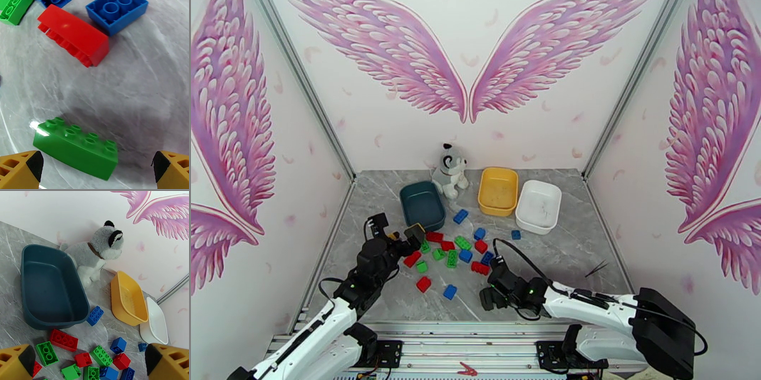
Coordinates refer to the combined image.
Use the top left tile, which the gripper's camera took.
jaw tip to the long green brick located at (x=75, y=151) distance (cm) = 2
